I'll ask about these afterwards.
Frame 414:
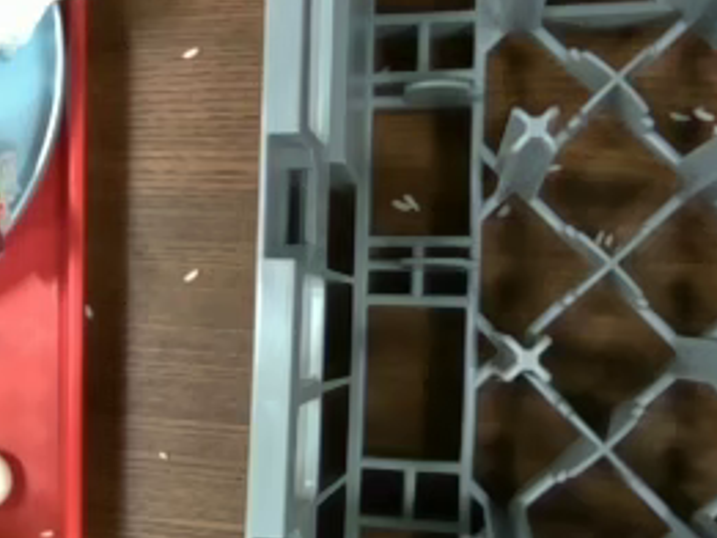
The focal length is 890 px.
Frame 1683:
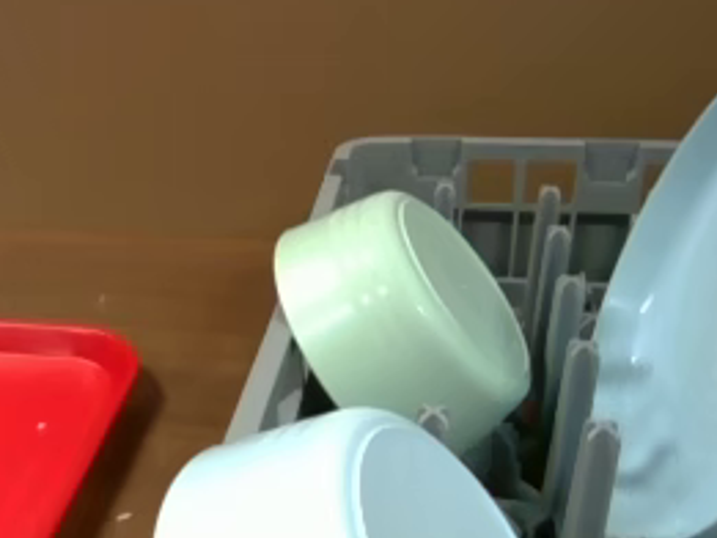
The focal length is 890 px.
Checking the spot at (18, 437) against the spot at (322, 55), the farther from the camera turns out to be the spot at (322, 55).
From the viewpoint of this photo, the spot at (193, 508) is 0.22 metres away.
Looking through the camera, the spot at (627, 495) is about 0.36 metres away.
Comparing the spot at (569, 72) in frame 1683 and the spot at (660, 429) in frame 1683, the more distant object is the spot at (569, 72) in frame 1683.
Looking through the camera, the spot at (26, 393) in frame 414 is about 0.32 metres away.
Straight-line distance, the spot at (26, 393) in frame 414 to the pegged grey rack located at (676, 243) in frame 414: 0.23 metres.
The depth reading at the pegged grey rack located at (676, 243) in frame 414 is 0.30 metres.
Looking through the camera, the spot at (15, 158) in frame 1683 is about 0.64 metres away.
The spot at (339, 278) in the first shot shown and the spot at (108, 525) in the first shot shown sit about 0.13 metres from each other.
